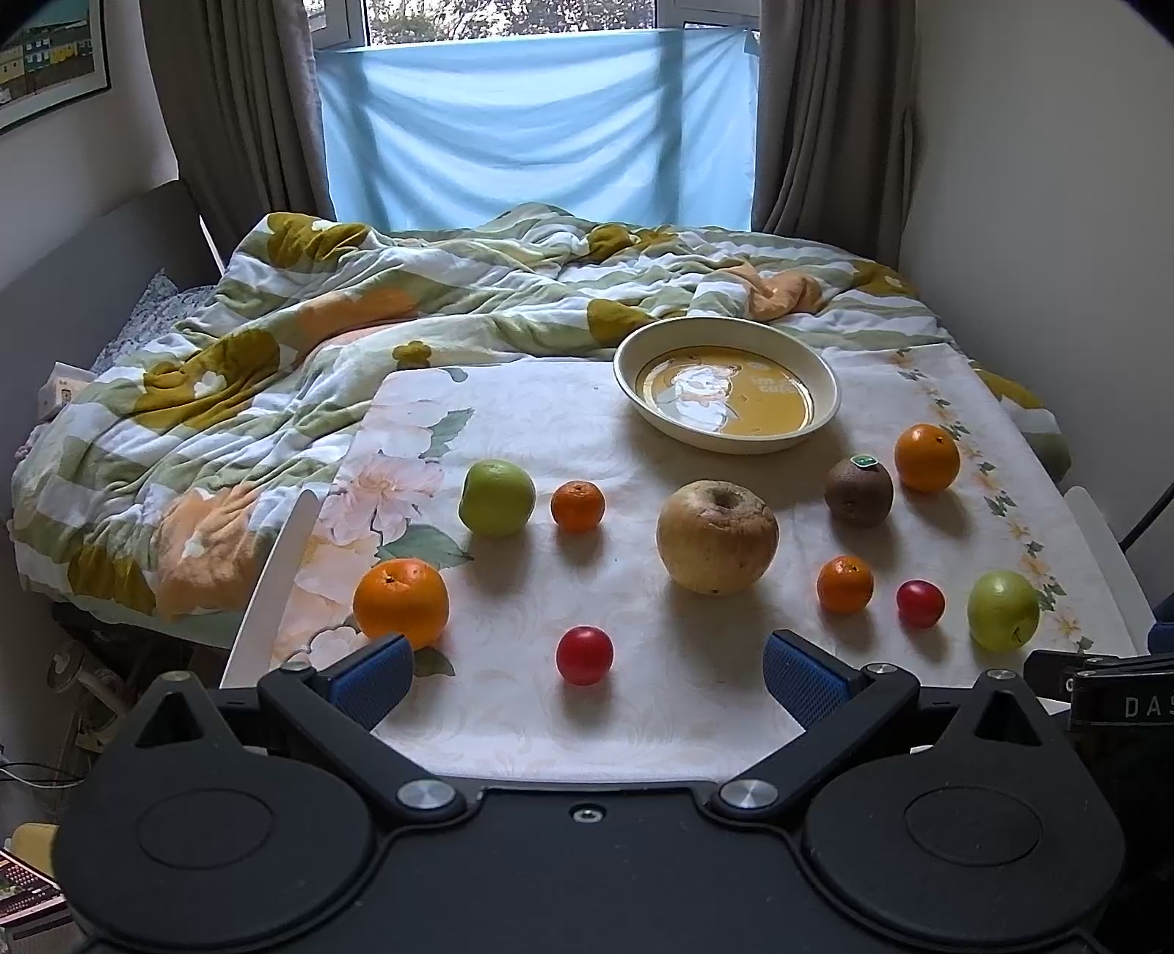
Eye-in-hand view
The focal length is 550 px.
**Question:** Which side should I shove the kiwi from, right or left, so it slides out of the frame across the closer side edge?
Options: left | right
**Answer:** left

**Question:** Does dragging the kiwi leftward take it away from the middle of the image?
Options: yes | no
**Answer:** no

